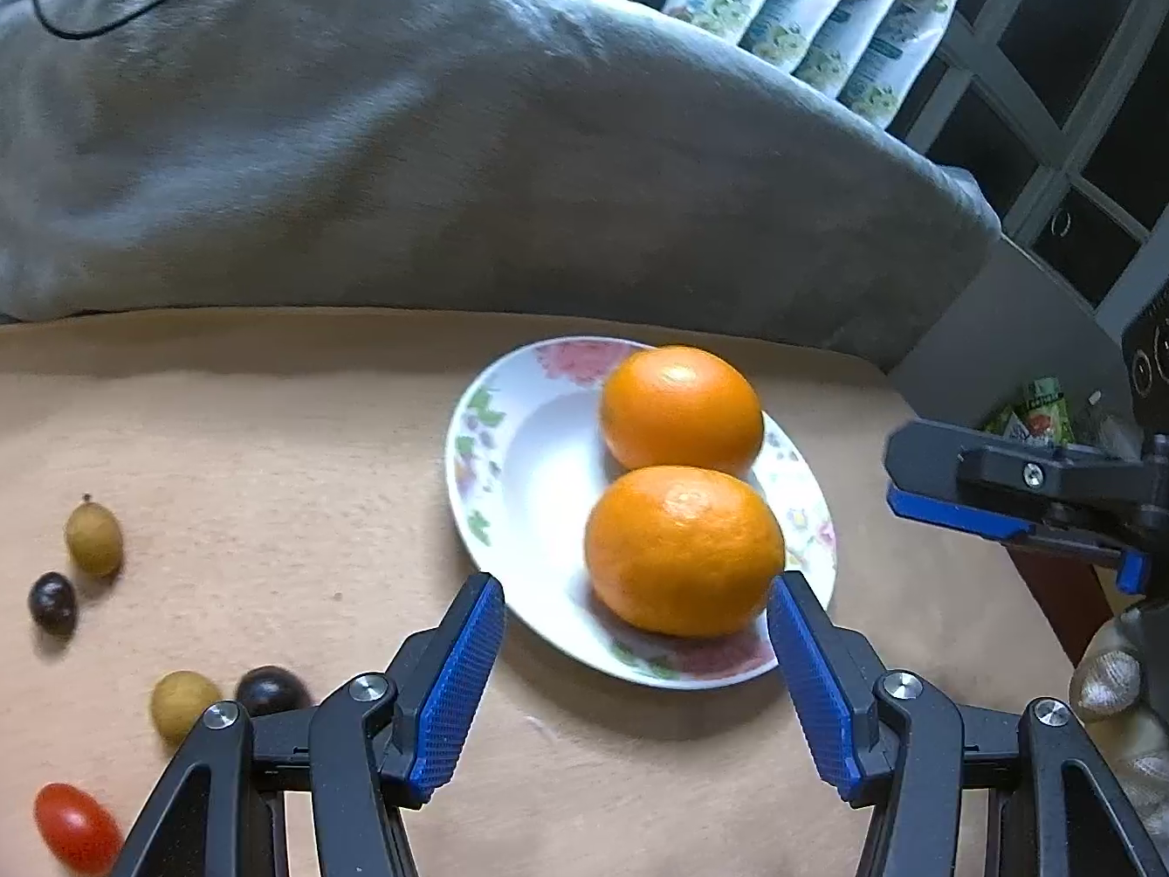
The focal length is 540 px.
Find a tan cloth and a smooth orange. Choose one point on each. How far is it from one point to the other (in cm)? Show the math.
Tan cloth: at (622, 841), depth ~ 14.4 cm
Smooth orange: at (684, 549), depth ~ 15.9 cm
Gap across the image ~ 10.3 cm
Depth gap = 15.9 - 14.4 = 1.5 cm
Distance = sqrt(gap across the image**2 + depth gap**2) = sqrt(10.3**2 + 1.5**2) = 10.4 cm
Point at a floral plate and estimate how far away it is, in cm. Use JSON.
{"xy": [529, 466], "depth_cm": 22.9}
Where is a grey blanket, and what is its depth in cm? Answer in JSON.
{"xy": [398, 120], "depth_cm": 17.1}
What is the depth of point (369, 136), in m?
0.170
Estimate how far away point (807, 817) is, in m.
0.167
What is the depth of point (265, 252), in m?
0.182
